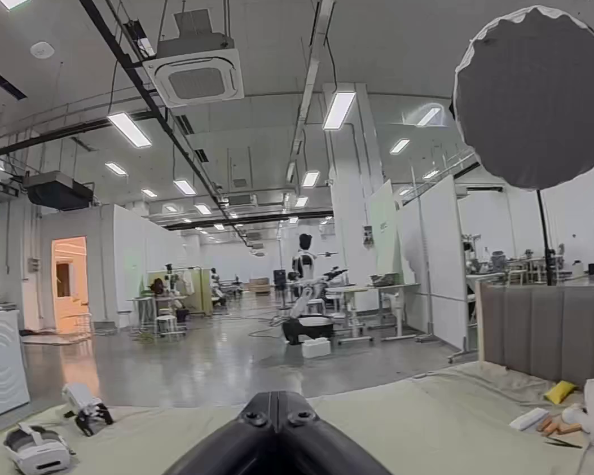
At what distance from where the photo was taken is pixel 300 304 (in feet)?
14.56

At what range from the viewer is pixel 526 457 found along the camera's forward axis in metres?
0.52

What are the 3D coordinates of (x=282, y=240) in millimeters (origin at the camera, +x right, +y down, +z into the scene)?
(-359, 61, 7847)

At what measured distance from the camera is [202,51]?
9.532 ft

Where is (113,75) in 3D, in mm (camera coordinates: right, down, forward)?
(-3501, -3225, 5059)

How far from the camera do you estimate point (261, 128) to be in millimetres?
7823

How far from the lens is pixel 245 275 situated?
25.080 ft

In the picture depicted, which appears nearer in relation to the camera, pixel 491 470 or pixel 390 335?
pixel 491 470

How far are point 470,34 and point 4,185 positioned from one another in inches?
407.37

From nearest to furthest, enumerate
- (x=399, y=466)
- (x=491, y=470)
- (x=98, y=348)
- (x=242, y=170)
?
(x=491, y=470) → (x=399, y=466) → (x=98, y=348) → (x=242, y=170)

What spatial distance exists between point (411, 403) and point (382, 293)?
13.897 ft

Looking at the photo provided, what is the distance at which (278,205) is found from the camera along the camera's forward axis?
8.49 m

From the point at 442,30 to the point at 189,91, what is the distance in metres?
4.69

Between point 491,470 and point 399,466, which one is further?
point 399,466

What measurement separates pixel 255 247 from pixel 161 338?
3284mm

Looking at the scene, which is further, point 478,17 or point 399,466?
point 478,17

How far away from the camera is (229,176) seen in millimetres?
8671

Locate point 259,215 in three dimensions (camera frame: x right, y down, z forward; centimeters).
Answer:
(-94.8, -57.5, 812.2)

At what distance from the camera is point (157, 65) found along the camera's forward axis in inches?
114.32

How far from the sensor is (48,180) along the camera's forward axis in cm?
533.6

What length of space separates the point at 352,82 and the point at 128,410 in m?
7.30

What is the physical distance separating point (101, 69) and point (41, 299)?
212.01 inches

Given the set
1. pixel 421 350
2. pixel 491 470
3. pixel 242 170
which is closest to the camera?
pixel 491 470
